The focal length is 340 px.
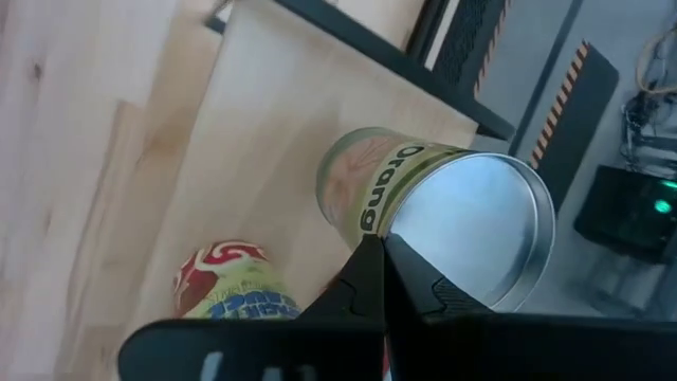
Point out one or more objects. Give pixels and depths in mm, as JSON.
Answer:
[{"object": "red-and-yellow can", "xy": [229, 280], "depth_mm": 172}]

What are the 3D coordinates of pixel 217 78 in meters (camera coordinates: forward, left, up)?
(0.182, 0.067, 0.061)

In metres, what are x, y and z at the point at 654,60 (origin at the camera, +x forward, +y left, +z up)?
(2.484, -2.269, 0.964)

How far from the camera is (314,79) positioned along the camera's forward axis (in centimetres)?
20.7

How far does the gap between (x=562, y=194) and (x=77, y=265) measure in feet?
9.09

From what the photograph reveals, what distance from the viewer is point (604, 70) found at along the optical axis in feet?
7.34

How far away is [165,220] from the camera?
191mm

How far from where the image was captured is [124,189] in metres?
0.31

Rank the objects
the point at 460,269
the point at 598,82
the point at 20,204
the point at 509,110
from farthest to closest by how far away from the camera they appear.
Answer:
the point at 598,82 > the point at 509,110 > the point at 20,204 > the point at 460,269

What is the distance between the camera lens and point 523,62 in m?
1.91

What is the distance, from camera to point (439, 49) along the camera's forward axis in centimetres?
42.1

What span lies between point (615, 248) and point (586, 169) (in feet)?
2.15

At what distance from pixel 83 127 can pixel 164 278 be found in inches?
6.74

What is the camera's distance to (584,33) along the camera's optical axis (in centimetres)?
206.8

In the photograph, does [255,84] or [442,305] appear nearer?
[442,305]

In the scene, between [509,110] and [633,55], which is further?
[633,55]

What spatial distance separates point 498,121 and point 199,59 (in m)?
0.26

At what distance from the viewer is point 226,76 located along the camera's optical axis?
18.3 centimetres
